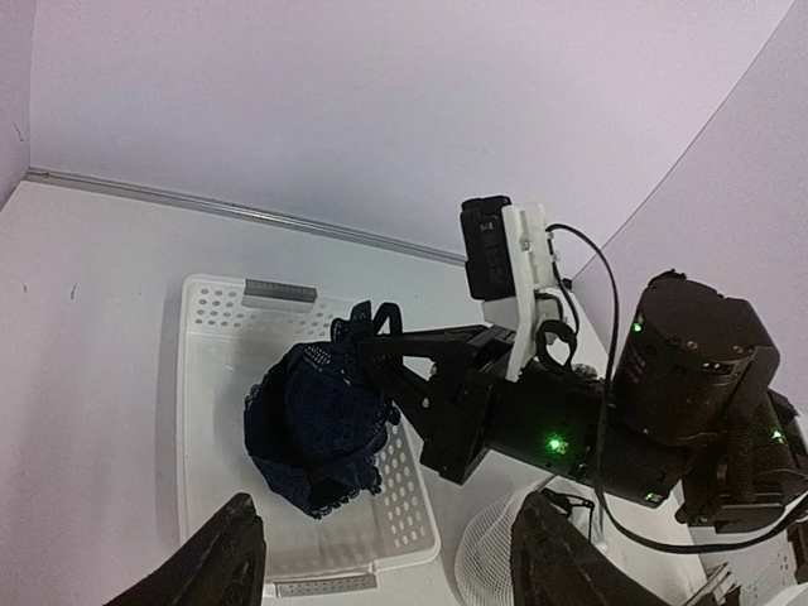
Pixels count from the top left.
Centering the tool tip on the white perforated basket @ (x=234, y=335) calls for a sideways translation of 18.0 cm to the left.
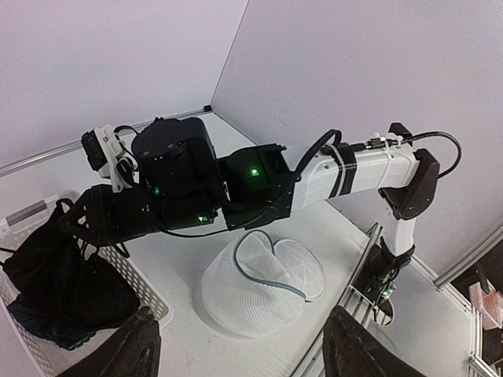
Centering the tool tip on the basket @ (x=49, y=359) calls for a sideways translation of 29.0 cm to the left.
